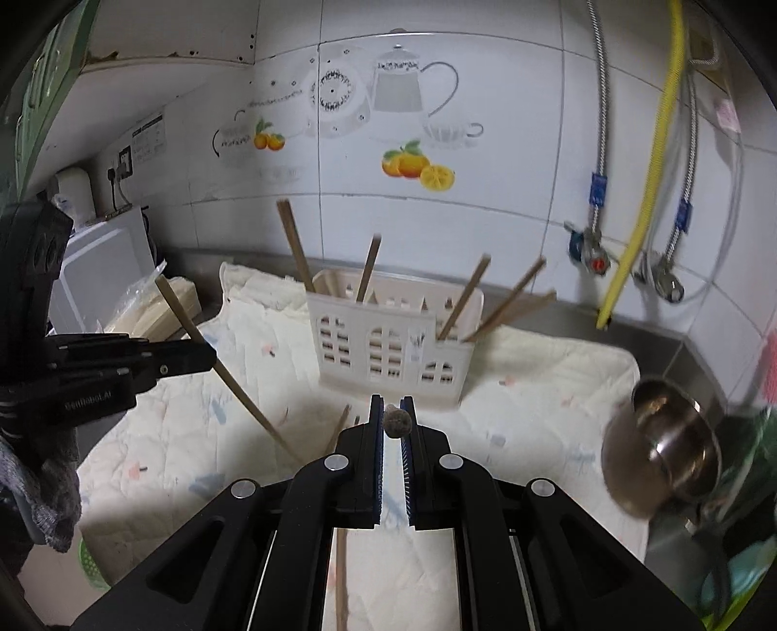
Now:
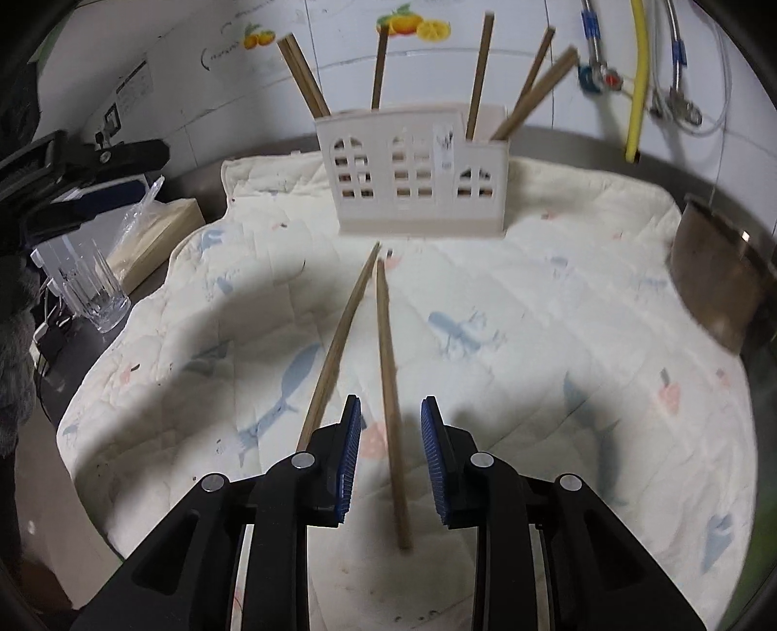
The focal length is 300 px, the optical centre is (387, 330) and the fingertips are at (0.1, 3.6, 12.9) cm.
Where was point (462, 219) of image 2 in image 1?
[422, 395]
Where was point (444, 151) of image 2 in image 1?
[414, 347]
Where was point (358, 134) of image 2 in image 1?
[342, 317]
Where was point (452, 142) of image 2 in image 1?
[423, 342]
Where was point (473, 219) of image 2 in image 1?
[432, 396]
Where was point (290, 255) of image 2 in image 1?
[275, 394]
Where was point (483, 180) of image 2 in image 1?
[446, 371]
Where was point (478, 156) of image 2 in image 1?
[444, 353]
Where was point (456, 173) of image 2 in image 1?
[423, 364]
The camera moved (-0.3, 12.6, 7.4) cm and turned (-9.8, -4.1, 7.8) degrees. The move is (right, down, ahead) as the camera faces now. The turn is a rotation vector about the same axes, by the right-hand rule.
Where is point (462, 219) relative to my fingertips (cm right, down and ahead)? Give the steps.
Match in image 1: (422, 395)
Lens distortion: too large to triangulate
Depth by eye ≈ 29.2 cm
Right of the camera ≈ 7.8 cm
Down from the camera ≈ -11.6 cm
From the fingertips = (right, down, depth) - fingertips = (7.8, -11.6, 29.2) - (0.1, 3.6, 12.9) = (7.7, -15.2, 16.3) cm
Would closing now pinch that exact spot? no
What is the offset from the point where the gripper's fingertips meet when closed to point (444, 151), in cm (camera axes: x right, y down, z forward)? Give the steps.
Match in image 1: (414, 347)
Lens distortion: too large to triangulate
Depth by eye ≈ 24.1 cm
Right of the camera ≈ 5.3 cm
Down from the camera ≈ -16.8 cm
From the fingertips = (right, down, depth) - fingertips = (5.3, -16.8, 24.1) - (0.1, 3.6, 12.9) = (5.2, -20.4, 11.2) cm
Would closing now pinch that exact spot? no
